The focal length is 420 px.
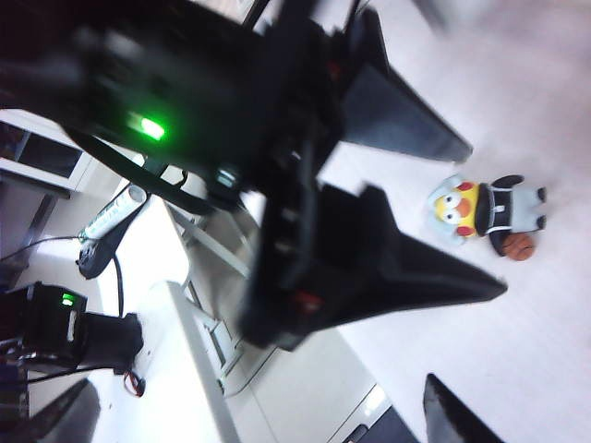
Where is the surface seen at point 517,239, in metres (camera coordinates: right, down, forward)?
(0.118, 0.011, 0.230)

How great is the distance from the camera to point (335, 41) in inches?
7.35

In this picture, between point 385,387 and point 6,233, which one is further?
point 6,233

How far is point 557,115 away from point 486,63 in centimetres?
6.7

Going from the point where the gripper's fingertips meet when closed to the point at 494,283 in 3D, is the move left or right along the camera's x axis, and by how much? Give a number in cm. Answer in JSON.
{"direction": "right", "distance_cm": 8.0}

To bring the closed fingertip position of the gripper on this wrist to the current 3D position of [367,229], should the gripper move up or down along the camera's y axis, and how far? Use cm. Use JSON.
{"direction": "up", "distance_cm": 3.5}

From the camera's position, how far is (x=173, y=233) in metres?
1.295

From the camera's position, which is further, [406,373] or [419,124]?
[406,373]

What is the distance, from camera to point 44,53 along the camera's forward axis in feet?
0.395

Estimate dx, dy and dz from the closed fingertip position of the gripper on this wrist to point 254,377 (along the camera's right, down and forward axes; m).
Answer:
(-0.154, 0.515, 1.386)

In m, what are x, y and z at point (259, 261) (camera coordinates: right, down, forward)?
(-0.011, 0.011, 0.116)

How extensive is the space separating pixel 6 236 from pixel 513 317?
14.283 feet

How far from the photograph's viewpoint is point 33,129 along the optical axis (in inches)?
120.47

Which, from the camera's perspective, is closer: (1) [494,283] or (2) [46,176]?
(1) [494,283]

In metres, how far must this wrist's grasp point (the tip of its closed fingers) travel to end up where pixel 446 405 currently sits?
0.040

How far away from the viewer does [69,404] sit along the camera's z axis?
85 millimetres

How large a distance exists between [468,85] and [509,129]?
0.049 metres

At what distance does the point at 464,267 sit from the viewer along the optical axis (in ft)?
0.502

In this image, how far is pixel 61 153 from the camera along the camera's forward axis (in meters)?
3.247

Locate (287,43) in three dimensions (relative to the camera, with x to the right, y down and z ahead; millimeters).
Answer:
(-4, -54, 128)

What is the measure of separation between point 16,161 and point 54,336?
3397 mm

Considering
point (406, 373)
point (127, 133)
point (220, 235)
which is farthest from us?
point (220, 235)

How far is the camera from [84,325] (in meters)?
0.450

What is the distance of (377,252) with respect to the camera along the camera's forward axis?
117mm

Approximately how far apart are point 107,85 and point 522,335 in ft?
0.746

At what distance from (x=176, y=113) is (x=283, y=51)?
0.126 feet

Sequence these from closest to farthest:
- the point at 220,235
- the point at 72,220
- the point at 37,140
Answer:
the point at 220,235 < the point at 37,140 < the point at 72,220
